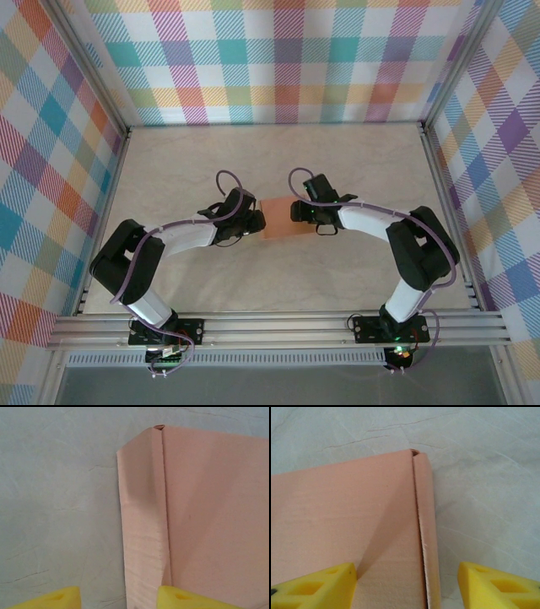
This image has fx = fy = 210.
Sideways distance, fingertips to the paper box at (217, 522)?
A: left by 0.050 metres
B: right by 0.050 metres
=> B: right by 0.050 metres
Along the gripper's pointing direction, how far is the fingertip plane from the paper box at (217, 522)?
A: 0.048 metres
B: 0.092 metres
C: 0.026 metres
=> C: 0.026 metres
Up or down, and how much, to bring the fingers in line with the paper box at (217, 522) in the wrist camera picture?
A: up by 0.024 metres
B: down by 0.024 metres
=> A: up by 0.024 metres
